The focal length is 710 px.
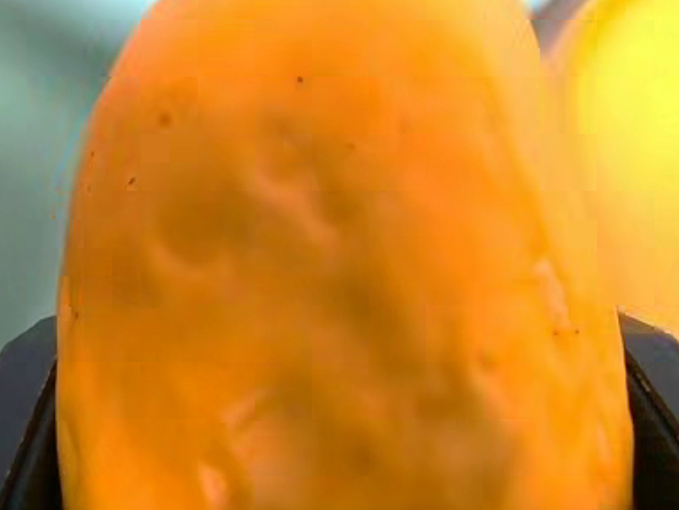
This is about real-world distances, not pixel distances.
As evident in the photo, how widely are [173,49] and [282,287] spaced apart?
0.081 ft

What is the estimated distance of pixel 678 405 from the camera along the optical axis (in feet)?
0.232

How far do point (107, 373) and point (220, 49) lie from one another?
0.099ft

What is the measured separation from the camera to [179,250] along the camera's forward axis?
0.059m

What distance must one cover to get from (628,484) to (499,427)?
0.063 feet

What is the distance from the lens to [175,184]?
0.060 meters

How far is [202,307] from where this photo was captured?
0.058 m

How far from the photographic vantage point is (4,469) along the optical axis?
0.185ft

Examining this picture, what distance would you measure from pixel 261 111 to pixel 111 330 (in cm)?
2.3

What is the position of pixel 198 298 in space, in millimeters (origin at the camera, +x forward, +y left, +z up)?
(58, 12, -4)

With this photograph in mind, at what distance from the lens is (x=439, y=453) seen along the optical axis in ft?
0.186

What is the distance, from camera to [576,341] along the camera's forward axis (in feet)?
0.201

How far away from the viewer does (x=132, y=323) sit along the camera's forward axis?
5.8 centimetres

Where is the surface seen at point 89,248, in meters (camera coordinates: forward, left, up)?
(0.062, 0.023, 0.001)

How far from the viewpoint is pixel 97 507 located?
0.189 ft

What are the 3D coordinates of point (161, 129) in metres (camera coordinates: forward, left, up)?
(0.061, 0.016, 0.011)

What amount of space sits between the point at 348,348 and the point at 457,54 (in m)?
0.027
